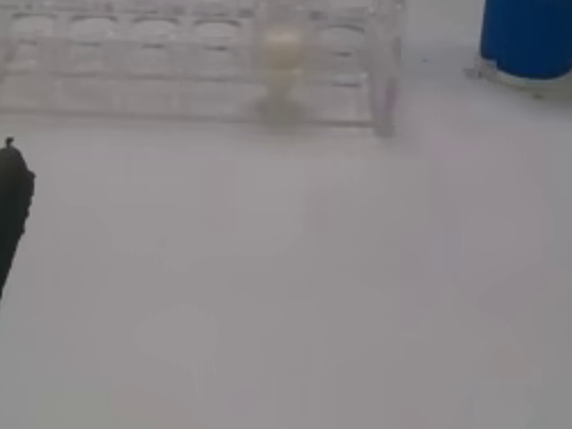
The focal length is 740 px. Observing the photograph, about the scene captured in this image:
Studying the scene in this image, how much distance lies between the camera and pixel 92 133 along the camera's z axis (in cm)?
40.1

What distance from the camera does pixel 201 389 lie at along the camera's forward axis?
27.9 cm

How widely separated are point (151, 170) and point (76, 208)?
0.046 m

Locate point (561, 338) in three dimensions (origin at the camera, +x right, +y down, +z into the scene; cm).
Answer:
(11.3, 5.1, 31.0)

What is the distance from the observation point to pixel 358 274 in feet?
1.083

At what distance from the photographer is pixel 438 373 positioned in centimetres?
29.2

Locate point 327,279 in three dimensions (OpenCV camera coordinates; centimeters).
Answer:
(1.8, 2.9, 32.8)

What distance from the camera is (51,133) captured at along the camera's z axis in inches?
15.70

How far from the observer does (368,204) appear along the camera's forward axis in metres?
0.369

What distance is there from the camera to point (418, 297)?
32.3 centimetres

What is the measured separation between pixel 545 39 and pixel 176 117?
0.221 metres

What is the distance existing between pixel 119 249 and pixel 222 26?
0.134 metres

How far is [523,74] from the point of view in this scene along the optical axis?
46.0 centimetres

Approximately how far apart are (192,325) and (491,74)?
0.895 ft

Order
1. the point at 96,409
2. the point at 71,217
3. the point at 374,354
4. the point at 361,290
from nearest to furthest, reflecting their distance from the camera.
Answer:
the point at 96,409 < the point at 374,354 < the point at 361,290 < the point at 71,217

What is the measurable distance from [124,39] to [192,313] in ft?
0.518

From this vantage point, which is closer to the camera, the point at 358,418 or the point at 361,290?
the point at 358,418

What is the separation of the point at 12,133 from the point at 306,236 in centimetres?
17.5

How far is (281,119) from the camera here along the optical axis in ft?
1.372

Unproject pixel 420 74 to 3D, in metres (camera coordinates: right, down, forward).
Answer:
(0.084, -0.089, 0.473)

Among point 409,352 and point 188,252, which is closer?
point 409,352

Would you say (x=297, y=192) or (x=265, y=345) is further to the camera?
(x=297, y=192)

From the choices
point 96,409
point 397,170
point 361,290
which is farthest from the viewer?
point 397,170
